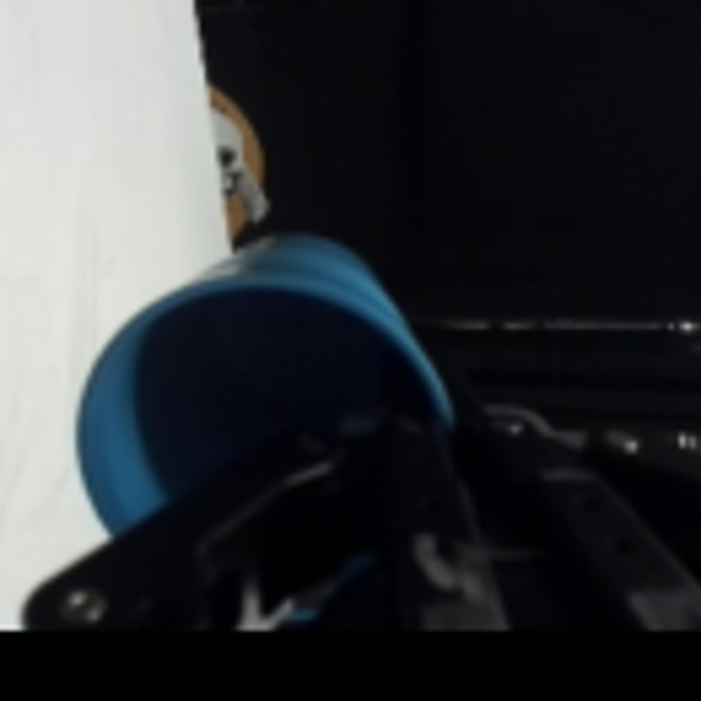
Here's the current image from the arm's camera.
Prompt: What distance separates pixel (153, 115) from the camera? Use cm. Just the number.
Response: 52.9

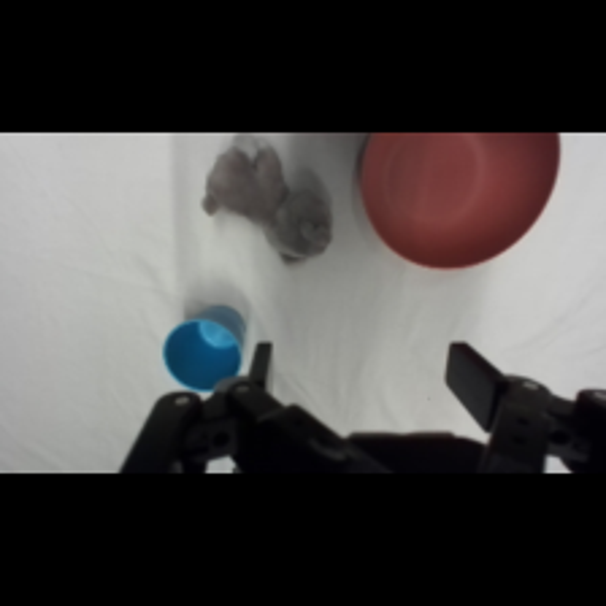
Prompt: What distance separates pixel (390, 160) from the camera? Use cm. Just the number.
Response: 34.5

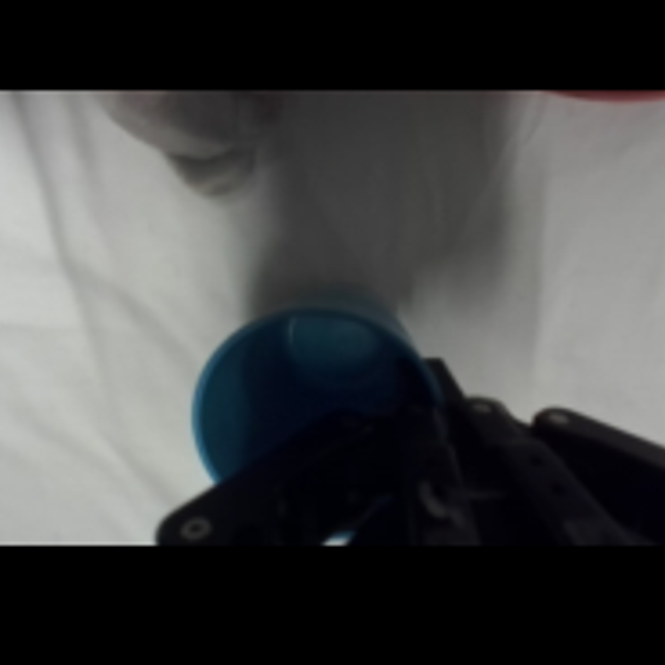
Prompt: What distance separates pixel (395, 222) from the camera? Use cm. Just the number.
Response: 19.5

